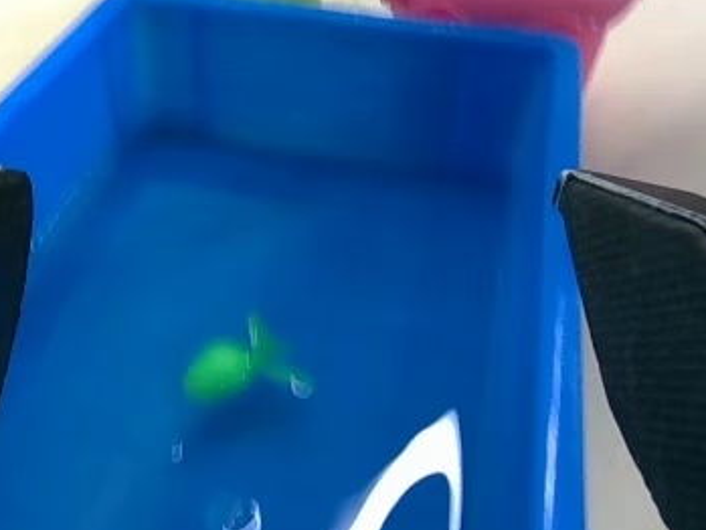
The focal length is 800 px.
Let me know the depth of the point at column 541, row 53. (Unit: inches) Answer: 12.2 in, roughly.
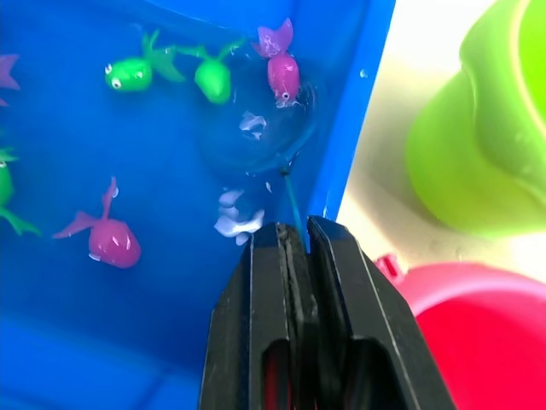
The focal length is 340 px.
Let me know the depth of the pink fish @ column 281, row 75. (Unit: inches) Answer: 6.5 in, roughly.
